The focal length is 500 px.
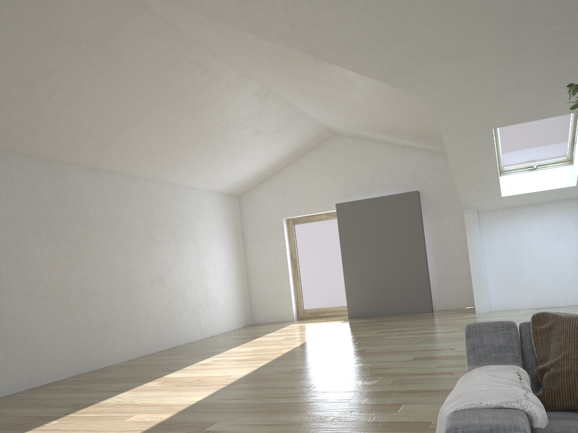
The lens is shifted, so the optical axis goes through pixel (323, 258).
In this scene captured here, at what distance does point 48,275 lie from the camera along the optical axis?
616 centimetres

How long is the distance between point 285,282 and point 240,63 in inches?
205

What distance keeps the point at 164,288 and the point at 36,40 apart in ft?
14.4

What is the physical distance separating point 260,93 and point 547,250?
505cm

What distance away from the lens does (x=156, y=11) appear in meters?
4.89

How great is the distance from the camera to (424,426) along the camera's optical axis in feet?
9.63

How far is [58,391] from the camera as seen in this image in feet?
17.7

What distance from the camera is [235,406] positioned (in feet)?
12.8

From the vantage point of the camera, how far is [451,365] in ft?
14.7

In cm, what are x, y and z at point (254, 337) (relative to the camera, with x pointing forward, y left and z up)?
(833, 115, -132)

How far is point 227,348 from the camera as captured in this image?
7298 mm

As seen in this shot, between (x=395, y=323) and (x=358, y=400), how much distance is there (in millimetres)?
4493

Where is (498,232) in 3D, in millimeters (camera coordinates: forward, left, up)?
(8192, -2862, 426)

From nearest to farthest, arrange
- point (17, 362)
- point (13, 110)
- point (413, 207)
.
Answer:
1. point (13, 110)
2. point (17, 362)
3. point (413, 207)

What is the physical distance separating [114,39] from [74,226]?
8.78ft

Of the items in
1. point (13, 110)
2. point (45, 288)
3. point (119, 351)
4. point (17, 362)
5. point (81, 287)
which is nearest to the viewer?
point (13, 110)

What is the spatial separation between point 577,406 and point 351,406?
2.08 m

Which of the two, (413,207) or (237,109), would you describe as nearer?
(237,109)

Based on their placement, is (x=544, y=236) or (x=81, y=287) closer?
(x=81, y=287)

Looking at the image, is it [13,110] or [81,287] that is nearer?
[13,110]

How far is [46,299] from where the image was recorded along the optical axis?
6.10 m

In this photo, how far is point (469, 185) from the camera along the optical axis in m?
7.49

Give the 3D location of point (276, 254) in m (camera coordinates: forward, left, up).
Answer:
(10.54, 1.00, 0.07)
